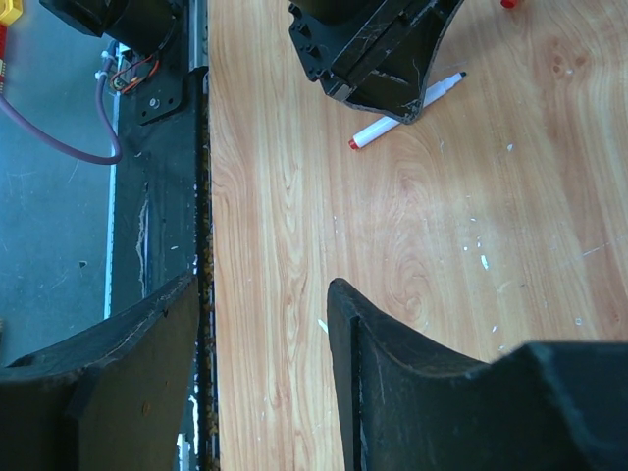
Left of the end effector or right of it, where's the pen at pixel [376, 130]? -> Right
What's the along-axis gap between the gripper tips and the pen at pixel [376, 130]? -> 16.4 centimetres
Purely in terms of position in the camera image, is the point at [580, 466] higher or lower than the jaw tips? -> Lower
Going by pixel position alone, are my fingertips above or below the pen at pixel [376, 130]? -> Below
